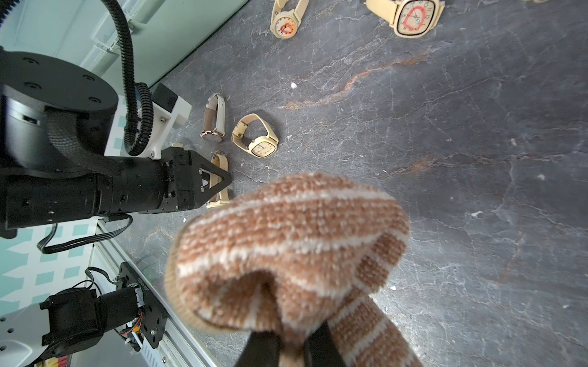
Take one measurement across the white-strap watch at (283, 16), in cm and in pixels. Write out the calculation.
Physical span ≈ 3.9 cm
Opposite edges: (271, 14), (301, 20)
Span in the image = √((301 − 271)² + (20 − 14)²) = 31 px
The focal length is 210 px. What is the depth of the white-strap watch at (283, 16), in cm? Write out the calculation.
Depth = focal length × physical span / span in the image = 210 × 3.9 / 31 = 26.4 cm
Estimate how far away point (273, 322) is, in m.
0.062
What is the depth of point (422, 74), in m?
0.201
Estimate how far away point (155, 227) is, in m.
0.434
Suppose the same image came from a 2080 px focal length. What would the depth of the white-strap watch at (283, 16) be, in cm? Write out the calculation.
Depth = focal length × physical span / span in the image = 2080 × 3.9 / 31 = 261.7 cm
